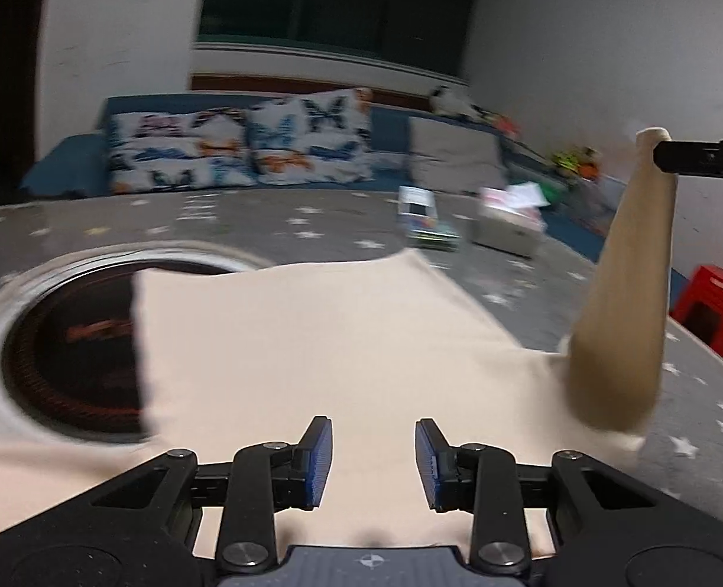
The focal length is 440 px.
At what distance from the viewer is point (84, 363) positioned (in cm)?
26.0

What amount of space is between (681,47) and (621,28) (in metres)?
0.41

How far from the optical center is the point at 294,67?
2.42 m

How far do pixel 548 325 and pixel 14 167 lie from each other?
3258 millimetres

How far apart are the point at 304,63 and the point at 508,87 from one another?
4.584ft

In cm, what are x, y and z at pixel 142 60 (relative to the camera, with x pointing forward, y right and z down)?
(167.9, -103.3, -111.4)

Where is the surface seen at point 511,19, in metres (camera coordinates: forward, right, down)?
(2.563, 1.041, -1.980)

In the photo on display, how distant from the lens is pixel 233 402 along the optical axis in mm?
247

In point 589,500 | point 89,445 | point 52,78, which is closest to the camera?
point 589,500

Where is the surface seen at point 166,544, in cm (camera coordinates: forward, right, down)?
(5.6, -3.1, 3.9)

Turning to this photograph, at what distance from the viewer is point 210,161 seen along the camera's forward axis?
1728mm

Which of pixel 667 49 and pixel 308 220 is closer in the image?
pixel 308 220

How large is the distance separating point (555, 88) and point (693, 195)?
1135mm

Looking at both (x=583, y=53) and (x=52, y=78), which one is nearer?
(x=52, y=78)

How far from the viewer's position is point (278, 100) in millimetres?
1903

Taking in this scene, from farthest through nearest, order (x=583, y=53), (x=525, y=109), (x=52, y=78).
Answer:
(x=525, y=109) > (x=583, y=53) > (x=52, y=78)

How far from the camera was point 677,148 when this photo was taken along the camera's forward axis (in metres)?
0.18

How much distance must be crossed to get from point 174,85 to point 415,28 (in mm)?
1884

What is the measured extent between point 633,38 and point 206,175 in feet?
7.63

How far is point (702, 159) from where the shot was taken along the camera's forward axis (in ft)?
0.56

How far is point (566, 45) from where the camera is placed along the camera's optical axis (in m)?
2.21

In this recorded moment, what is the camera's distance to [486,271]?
49.6 centimetres

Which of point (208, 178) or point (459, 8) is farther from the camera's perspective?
point (459, 8)
